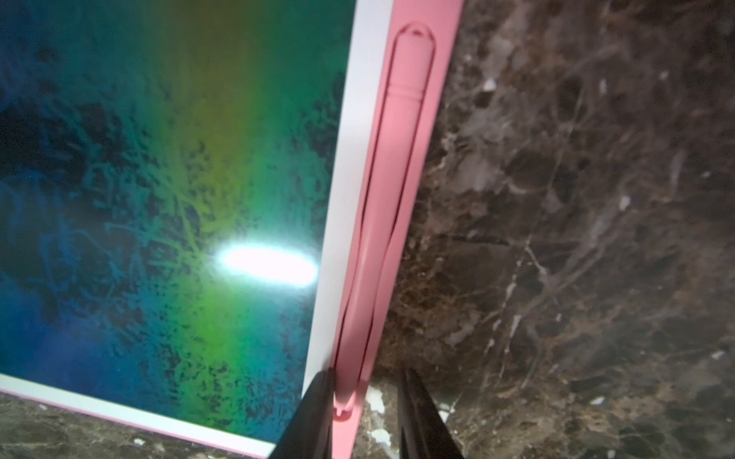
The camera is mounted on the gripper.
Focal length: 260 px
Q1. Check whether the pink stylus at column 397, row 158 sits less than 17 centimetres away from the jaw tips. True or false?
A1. true

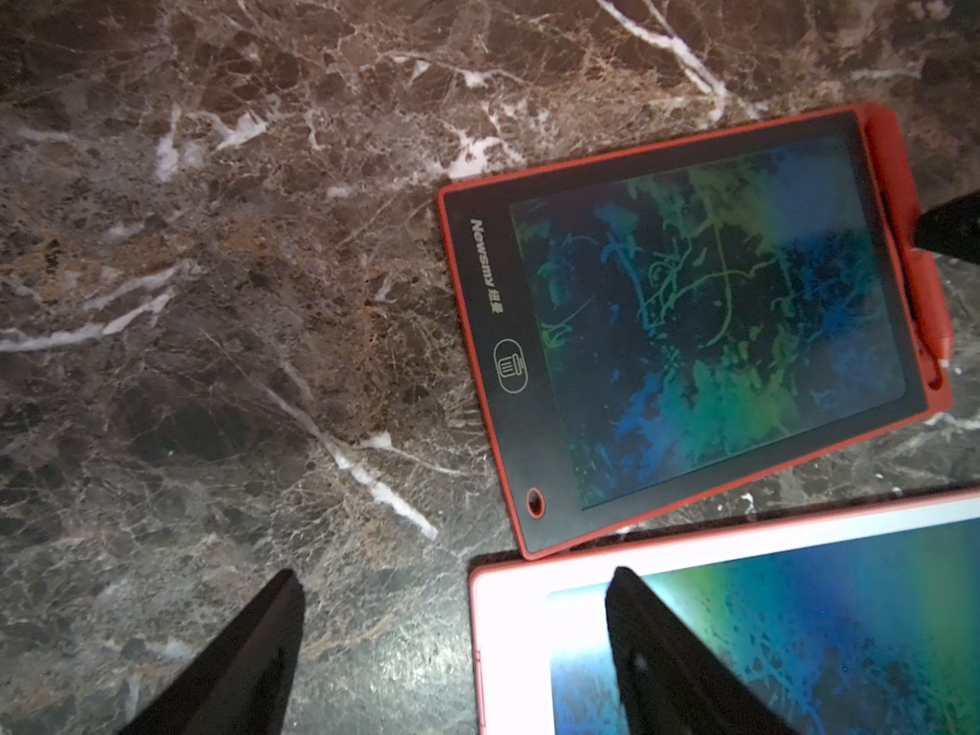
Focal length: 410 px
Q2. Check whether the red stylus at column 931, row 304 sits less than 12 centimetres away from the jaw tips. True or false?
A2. false

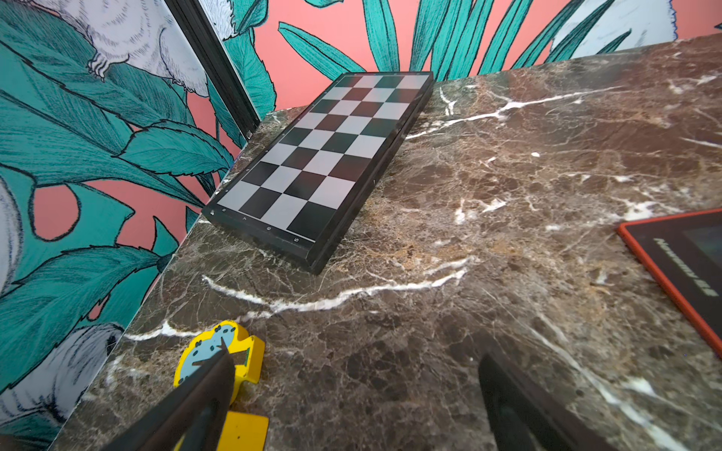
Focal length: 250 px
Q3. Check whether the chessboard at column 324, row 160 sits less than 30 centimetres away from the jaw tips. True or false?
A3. true

